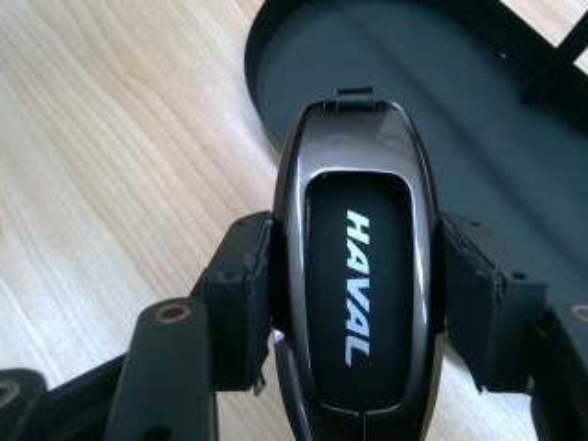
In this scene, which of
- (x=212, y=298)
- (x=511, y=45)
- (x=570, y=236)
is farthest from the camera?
(x=511, y=45)

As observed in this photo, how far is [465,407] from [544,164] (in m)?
0.146

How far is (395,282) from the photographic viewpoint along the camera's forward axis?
0.255 ft

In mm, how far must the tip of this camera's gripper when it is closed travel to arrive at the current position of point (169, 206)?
165

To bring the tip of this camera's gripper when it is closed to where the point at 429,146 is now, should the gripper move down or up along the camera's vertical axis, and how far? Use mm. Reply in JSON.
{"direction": "up", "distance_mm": 52}

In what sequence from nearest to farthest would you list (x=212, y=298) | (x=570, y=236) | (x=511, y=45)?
1. (x=212, y=298)
2. (x=570, y=236)
3. (x=511, y=45)

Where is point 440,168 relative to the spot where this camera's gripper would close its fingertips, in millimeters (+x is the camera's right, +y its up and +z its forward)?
(72, 38, 123)

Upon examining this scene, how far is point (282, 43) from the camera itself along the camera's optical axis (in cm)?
26.6

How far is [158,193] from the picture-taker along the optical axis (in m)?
0.251

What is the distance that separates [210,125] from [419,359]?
0.709 feet

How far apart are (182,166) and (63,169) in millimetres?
78

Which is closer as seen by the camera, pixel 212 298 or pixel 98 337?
pixel 212 298

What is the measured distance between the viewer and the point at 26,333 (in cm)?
24.0

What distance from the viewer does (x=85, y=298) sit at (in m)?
0.241

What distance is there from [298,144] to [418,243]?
33 millimetres

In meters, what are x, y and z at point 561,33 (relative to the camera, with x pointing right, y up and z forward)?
(0.174, 0.121, 0.246)

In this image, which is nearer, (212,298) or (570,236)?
(212,298)

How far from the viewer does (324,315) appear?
0.078 metres

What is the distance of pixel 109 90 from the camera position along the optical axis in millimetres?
272

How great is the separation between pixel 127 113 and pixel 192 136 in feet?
0.156

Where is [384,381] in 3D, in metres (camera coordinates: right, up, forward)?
(0.018, -0.031, 0.075)

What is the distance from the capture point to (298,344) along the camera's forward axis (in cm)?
7.9

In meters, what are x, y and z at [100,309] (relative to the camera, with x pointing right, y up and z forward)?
(-0.112, -0.052, 0.239)

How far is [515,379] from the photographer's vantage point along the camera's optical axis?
2.59 inches

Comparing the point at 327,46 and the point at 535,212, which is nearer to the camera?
the point at 535,212

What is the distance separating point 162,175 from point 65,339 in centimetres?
10.9

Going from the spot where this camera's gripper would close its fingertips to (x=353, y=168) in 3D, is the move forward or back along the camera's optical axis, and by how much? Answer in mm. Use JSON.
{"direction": "back", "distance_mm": 28}
